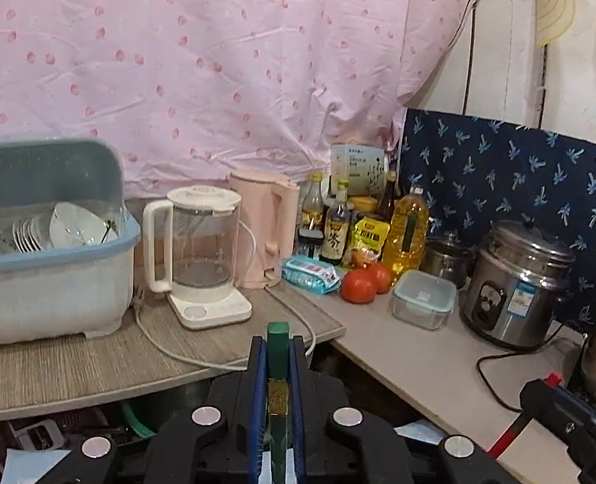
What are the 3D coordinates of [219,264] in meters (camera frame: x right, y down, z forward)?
(-0.147, 0.042, 0.663)

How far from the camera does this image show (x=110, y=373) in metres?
0.460

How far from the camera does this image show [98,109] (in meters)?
0.610

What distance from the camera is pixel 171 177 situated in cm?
77.1

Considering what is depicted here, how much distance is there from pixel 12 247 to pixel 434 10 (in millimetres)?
1327

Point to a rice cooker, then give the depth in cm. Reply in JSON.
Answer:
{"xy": [517, 282], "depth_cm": 67.4}

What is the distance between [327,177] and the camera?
43.42 inches

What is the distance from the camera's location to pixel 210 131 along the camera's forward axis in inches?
31.46

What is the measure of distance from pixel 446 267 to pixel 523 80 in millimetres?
671

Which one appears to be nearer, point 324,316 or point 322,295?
point 324,316

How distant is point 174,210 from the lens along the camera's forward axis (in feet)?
1.972

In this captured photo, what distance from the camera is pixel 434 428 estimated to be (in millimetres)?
534

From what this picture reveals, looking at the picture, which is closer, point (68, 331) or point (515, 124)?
point (68, 331)

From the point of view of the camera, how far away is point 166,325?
23.76 inches

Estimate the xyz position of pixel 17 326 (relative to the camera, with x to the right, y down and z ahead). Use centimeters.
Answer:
(-42.2, 12.5, 41.3)

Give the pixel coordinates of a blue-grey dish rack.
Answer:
(24, 247)

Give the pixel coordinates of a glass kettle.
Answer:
(200,258)

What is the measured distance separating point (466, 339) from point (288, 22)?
897mm

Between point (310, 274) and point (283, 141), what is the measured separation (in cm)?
35.7

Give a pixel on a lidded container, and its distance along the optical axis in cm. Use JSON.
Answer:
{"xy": [423, 299], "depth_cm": 77.7}

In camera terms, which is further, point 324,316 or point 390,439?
point 324,316

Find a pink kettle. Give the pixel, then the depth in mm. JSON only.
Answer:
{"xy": [268, 229], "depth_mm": 747}

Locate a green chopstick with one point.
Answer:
(277,457)
